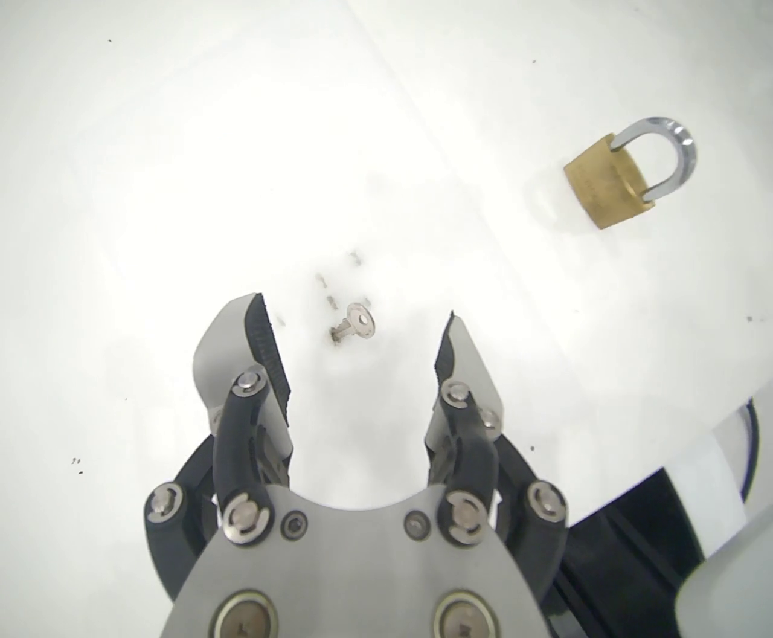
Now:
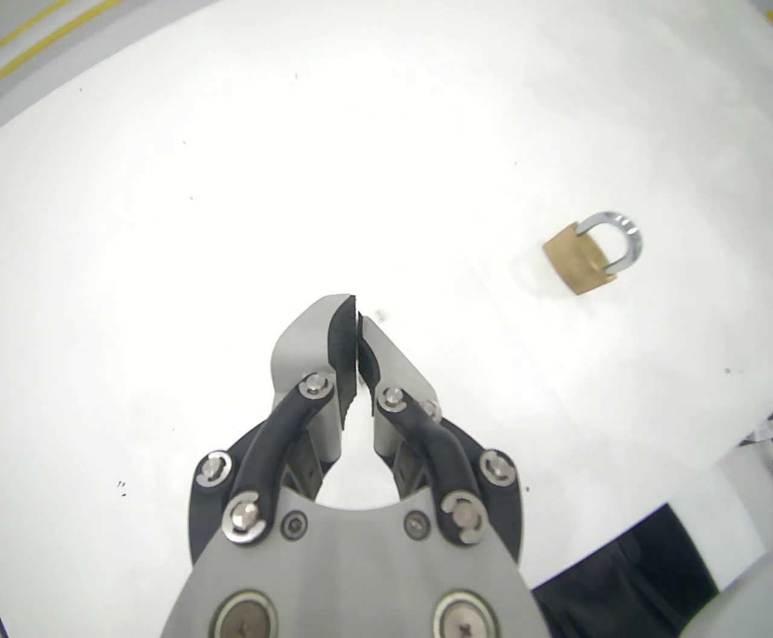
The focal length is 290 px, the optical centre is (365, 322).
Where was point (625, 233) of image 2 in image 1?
[678, 145]
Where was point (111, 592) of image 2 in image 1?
[85, 567]
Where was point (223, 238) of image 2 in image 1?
[156, 159]
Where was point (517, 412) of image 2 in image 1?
[520, 367]
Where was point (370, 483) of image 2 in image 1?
[354, 448]
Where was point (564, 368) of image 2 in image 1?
[577, 316]
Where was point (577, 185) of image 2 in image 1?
[607, 90]
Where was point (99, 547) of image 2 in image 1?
[65, 523]
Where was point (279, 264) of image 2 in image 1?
[231, 191]
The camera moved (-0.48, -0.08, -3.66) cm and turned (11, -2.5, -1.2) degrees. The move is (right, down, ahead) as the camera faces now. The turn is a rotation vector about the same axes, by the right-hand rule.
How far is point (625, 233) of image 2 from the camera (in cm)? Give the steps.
Match in image 1: (678, 145)
Lens distortion: too large to triangulate
Depth by eye: about 15.1 cm
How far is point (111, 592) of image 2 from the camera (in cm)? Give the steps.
Match in image 1: (85, 567)
Lens distortion: too large to triangulate
Depth by eye: about 18.5 cm
